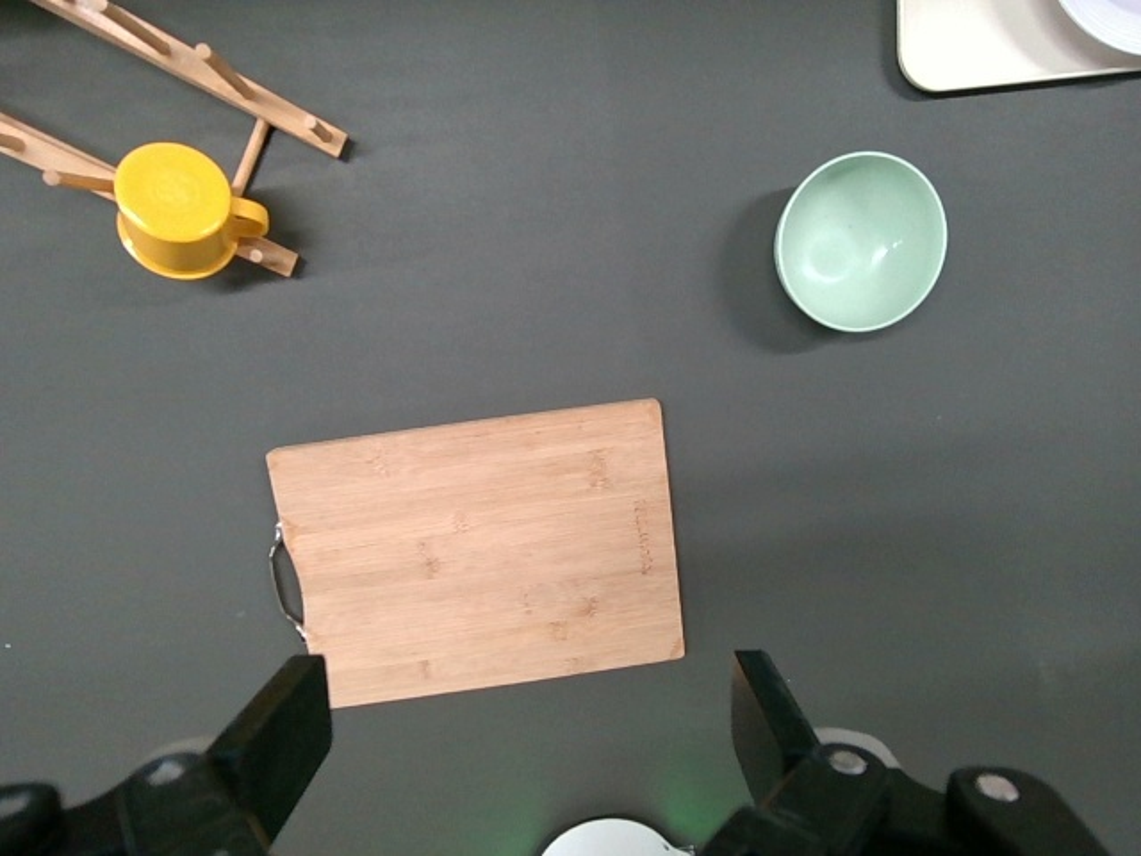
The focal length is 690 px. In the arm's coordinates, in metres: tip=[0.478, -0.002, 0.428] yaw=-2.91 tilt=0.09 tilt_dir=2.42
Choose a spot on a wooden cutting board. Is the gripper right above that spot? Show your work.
Wooden cutting board: at (492, 551)
Where the gripper would land: (538, 429)
Offset right in the image ≈ -0.042 m
Offset up in the image ≈ -0.106 m
Image right, in the arm's axes = (cos(yaw), sin(yaw)) = (cos(-2.91), sin(-2.91)) = (-0.973, -0.230)
Image up, in the arm's axes = (-sin(yaw), cos(yaw)) = (0.230, -0.973)
Move = offset right * image right + offset up * image up = -0.042 * (-0.973, -0.230) + (-0.106) * (0.230, -0.973) = (0.016, 0.113) m
Target = tip + move = (0.478, -0.002) + (0.016, 0.113) = (0.494, 0.111) m
Distance to move = sqrt(0.016^2 + 0.113^2) = 0.114 m
Lined up (within 0.02 m)? 0.114 >= 0.02, so no
